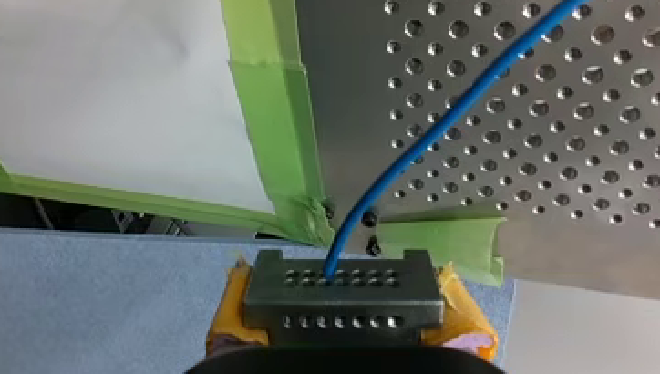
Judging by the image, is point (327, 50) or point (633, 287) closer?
point (327, 50)

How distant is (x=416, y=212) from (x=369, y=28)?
0.130m

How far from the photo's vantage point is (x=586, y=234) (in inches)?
12.79

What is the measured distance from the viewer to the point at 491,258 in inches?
13.03

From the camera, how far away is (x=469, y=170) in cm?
31.5

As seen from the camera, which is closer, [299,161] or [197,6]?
[197,6]

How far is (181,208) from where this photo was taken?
0.435 m

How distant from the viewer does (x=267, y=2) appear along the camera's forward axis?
27.7 cm

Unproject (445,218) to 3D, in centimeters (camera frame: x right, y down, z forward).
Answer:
(7.4, 2.0, 34.7)

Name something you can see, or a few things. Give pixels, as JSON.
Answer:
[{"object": "blue cable", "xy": [453, 114]}]

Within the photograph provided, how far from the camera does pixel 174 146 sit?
1.239 ft

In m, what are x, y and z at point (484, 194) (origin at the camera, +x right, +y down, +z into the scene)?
(0.092, 0.004, 0.327)

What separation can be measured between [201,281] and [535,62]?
1.001 ft

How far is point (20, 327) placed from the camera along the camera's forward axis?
0.509 meters

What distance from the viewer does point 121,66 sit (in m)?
0.340

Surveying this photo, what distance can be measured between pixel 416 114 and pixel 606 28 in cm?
9.7

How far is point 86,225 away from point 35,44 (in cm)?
54.5

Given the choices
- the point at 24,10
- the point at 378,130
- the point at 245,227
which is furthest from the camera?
the point at 245,227
